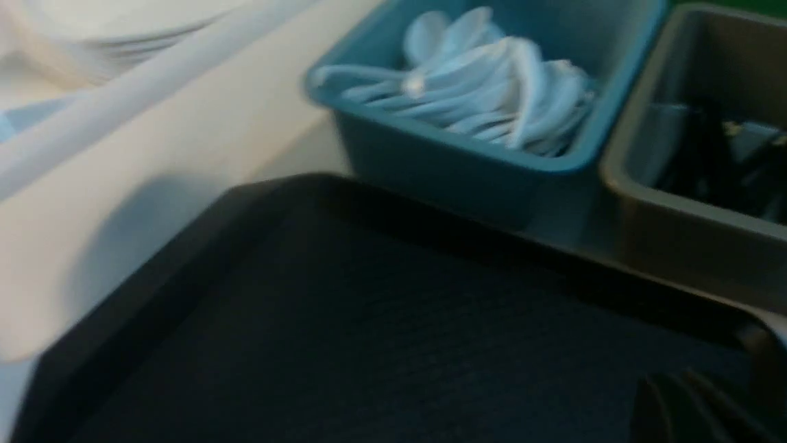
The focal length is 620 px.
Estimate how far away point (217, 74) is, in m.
0.423
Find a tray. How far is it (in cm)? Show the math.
Pixel: (412, 343)
Edges: (67, 333), (743, 333)
Size in the image = 743 - 67 = 676 px
Physical size ≈ 44.5 cm
Distance = focal length · physical size / size in the image = 620 · 44.5 / 676 = 40.8 cm
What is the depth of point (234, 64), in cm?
43.2
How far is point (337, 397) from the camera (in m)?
0.391
